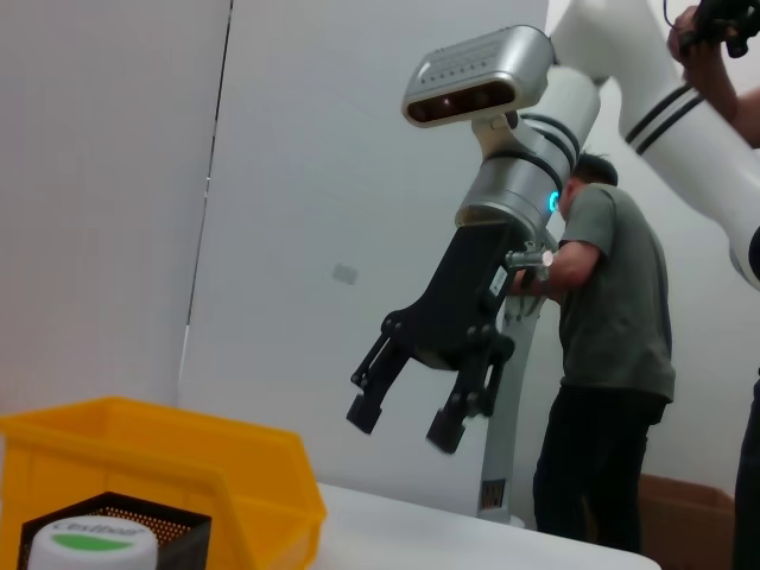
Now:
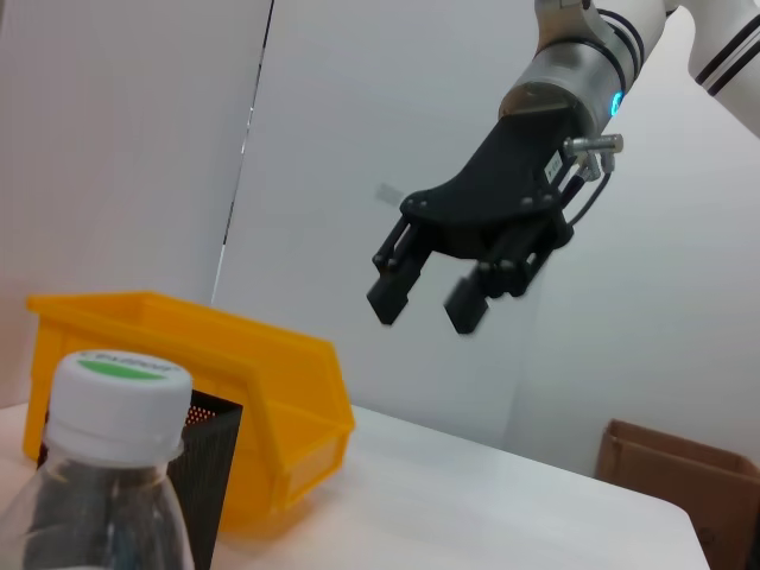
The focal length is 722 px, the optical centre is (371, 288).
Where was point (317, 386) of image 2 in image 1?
[286, 478]
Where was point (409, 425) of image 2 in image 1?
[382, 501]
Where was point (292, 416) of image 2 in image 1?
[263, 510]
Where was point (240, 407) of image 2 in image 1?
[209, 519]
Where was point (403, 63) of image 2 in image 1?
[347, 150]
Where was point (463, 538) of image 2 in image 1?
out of view
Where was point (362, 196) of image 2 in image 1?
[319, 277]
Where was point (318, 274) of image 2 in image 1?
[282, 357]
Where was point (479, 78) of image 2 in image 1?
[420, 160]
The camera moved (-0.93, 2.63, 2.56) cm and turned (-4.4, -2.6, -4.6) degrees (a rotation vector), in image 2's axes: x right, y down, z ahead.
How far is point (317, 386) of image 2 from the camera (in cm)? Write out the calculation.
Match in image 1: (286, 478)
Lens distortion: small
With the camera's turn undone = (286, 478) rotated by (4.4, 2.6, 4.6) degrees = (308, 413)
Shift in y = 413 − 386 = 27 px
Pixels from centre = 413 − 288 = 125 px
Depth = (focal length × move down − pixels from centre × move ahead) / shift = (722 × 2.63 − 125 × 2.56) / 27 = (1898.86 − 320) / 27 = 1578.86 / 27 = 58.5 cm
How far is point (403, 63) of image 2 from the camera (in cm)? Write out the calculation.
Match in image 1: (347, 150)
Lens distortion: small
With the camera's turn undone = (347, 150) rotated by (4.4, 2.6, 4.6) degrees = (393, 91)
Shift in y = 91 − 63 = 28 px
Pixels from centre = 91 − 288 = -197 px
Depth = (focal length × move down − pixels from centre × move ahead) / shift = (722 × 2.63 − (-197) × 2.56) / 28 = (1898.86 − (-504.32)) / 28 = 2403.18 / 28 = 85.8 cm
